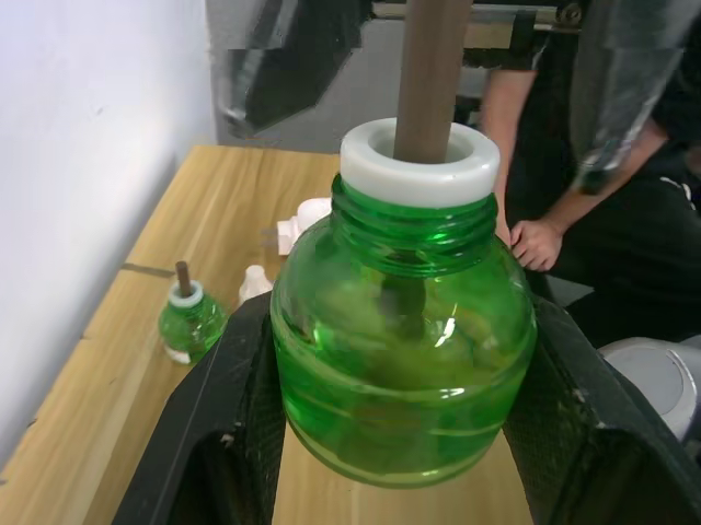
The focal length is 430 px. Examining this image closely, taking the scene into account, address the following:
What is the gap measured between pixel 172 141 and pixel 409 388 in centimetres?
52.9

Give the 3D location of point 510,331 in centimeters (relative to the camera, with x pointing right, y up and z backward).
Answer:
(2.5, -1.1, -6.5)

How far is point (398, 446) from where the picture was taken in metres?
0.067

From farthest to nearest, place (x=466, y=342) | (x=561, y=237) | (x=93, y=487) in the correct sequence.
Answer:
(x=561, y=237)
(x=93, y=487)
(x=466, y=342)

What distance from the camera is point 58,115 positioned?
0.304m

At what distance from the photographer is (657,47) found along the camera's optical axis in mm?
66

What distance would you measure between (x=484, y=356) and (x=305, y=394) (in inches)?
1.12

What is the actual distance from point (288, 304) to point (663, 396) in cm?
30.8

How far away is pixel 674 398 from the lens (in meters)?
0.269

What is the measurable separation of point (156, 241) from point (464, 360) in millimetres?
398

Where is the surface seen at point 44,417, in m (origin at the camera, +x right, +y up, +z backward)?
(-0.202, -0.105, -0.282)

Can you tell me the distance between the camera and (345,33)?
0.098m

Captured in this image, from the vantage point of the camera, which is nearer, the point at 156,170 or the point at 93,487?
the point at 93,487

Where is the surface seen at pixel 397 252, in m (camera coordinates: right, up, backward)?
(0.007, 0.001, -0.059)

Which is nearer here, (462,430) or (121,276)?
(462,430)

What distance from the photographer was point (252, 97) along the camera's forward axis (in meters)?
0.074

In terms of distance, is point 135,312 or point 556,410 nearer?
point 556,410

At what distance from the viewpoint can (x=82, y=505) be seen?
0.812 feet

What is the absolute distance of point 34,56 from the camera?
27.8 centimetres

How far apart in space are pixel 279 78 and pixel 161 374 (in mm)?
285

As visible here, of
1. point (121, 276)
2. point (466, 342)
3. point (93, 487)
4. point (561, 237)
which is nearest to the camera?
point (466, 342)

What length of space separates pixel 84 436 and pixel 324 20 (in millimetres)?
299

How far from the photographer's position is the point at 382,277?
6.1 centimetres
